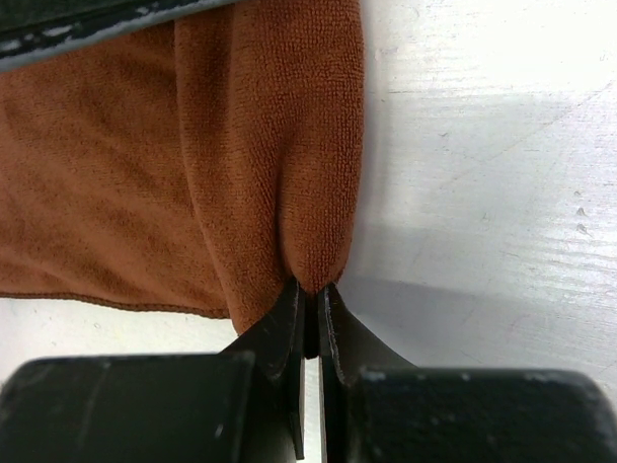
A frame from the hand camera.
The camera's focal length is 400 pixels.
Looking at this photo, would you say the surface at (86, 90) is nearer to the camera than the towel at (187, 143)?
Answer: no
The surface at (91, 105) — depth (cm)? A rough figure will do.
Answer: around 17 cm
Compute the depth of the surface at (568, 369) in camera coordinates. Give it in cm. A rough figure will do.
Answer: around 13 cm
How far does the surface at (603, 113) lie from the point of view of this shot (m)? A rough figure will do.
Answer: around 0.11 m
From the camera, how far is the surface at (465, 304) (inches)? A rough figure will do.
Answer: around 5 in
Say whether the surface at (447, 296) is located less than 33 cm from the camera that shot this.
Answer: yes
